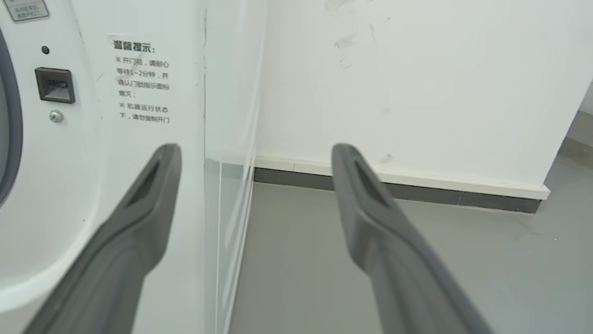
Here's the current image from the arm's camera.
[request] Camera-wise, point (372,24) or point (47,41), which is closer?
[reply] Point (47,41)
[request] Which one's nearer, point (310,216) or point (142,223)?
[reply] Point (142,223)
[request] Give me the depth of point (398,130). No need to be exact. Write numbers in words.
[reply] Ninety centimetres
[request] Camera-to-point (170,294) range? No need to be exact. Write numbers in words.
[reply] Thirty centimetres
